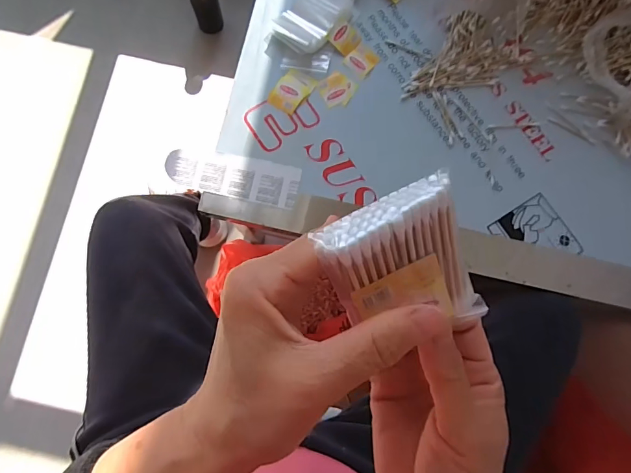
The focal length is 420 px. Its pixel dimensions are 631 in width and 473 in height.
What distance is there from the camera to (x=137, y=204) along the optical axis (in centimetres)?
55.8

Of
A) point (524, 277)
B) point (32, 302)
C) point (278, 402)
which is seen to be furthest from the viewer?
point (32, 302)

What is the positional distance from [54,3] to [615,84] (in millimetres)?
1304

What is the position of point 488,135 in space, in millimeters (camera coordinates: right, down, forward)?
(239, -141, 582)

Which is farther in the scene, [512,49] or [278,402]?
[512,49]

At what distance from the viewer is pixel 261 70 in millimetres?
584

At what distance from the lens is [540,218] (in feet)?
1.87

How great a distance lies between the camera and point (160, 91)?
1.06m

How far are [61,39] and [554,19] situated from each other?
115.0cm

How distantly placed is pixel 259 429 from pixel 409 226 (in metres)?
0.10

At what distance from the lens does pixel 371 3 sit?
60.2 cm

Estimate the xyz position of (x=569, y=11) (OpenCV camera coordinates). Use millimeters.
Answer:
(368, -328, 606)

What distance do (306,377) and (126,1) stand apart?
122.9cm

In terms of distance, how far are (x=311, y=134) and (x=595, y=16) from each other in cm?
44.1

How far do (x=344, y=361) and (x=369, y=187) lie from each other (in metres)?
0.43

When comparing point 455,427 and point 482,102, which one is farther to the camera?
point 482,102

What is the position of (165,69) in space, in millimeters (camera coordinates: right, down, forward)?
(-402, -449, 1074)

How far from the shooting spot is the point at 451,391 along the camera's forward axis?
20.8cm

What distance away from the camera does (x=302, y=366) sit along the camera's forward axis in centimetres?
16.6

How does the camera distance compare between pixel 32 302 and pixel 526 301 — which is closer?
pixel 526 301

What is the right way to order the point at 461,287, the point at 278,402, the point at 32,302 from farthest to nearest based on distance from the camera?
the point at 32,302
the point at 461,287
the point at 278,402

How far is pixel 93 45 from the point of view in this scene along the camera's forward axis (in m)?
1.06

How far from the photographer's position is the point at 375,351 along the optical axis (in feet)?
0.53
